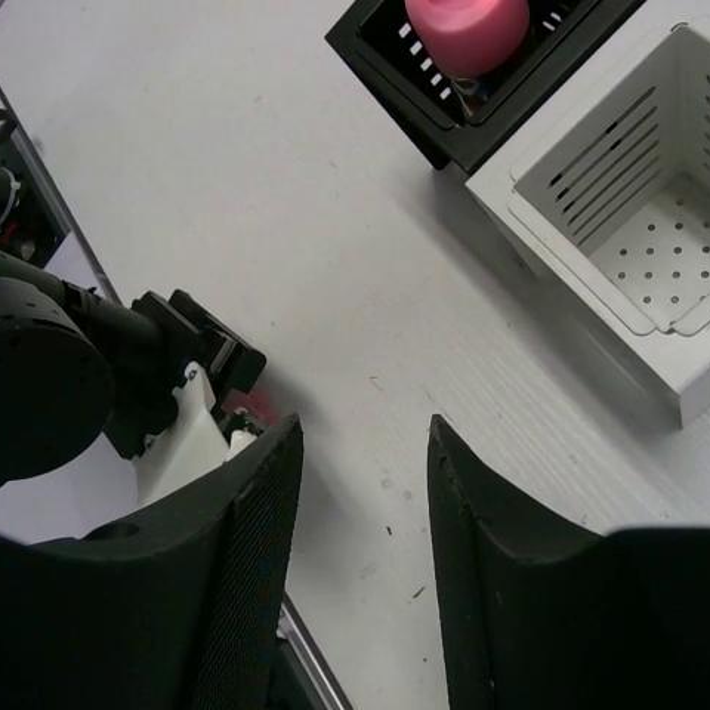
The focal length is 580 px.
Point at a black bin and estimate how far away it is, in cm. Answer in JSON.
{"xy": [376, 40], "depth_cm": 25.9}
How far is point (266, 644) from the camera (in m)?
0.107
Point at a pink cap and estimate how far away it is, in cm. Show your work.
Pixel: (468, 36)
Edge pixels: (420, 39), (522, 39)
Span in pixels = 522 - 420 = 102 px
Actual span ≈ 4.0 cm
Depth = focal length * actual span / span in pixels = 580 * 4.0 / 102 = 22.7 cm
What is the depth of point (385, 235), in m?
0.382
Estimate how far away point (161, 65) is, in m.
0.521
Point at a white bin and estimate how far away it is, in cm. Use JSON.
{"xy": [681, 184], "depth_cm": 28.0}
